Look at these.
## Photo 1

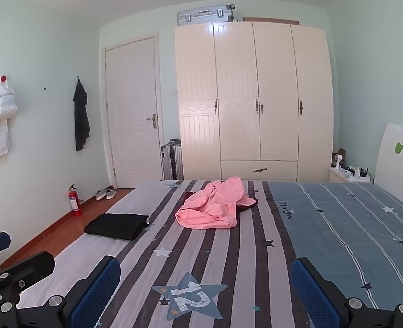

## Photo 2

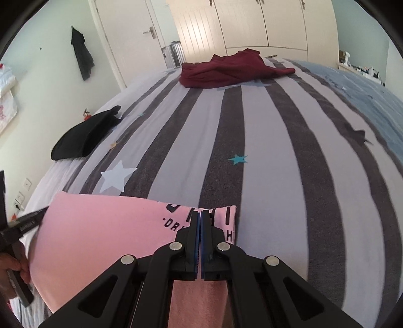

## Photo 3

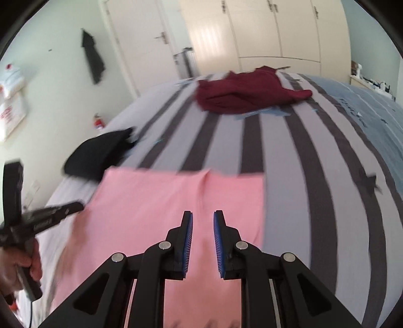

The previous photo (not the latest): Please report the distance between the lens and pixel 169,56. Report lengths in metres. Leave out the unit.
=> 1.253
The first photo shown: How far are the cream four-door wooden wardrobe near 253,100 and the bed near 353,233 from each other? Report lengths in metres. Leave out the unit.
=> 1.503
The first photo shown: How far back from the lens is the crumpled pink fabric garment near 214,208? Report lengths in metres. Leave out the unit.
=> 0.907
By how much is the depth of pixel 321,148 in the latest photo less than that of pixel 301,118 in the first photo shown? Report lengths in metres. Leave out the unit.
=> 1.604
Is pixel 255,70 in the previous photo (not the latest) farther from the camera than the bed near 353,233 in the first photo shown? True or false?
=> False.
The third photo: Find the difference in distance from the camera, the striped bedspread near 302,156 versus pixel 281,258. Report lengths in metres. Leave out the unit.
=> 0.152
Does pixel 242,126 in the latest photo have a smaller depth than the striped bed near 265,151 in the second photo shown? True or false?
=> False.
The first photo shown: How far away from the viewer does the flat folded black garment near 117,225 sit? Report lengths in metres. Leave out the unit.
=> 0.856
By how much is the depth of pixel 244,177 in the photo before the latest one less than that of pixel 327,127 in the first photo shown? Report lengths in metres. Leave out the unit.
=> 1.622
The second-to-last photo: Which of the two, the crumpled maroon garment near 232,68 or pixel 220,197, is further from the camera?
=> crumpled maroon garment near 232,68
